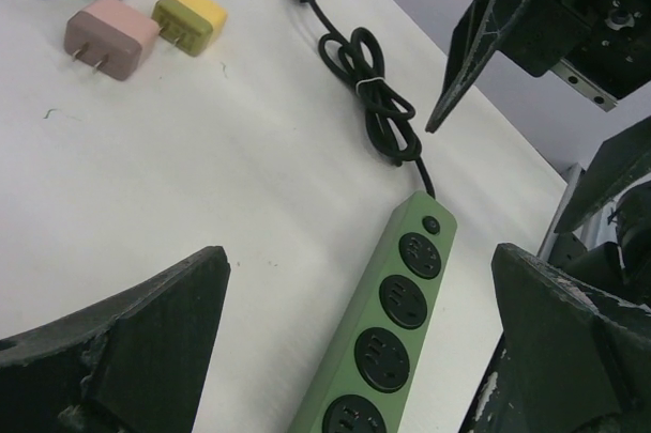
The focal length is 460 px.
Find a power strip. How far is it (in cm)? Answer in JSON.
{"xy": [353, 403], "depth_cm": 23.2}
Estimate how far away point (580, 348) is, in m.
0.090
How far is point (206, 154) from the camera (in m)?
0.308
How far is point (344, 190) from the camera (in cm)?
36.5
